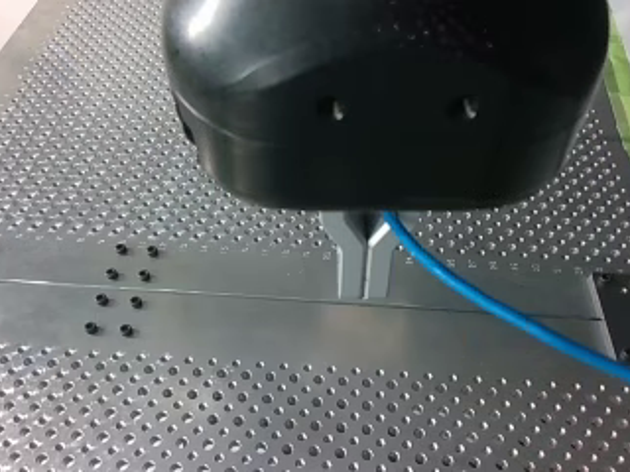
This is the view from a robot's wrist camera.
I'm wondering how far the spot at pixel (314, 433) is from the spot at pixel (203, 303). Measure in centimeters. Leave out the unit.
15.7

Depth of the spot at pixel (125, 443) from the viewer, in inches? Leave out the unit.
17.7

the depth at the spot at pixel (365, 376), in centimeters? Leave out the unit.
48.8

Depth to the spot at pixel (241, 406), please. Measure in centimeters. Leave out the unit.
46.9

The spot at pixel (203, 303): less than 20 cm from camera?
no

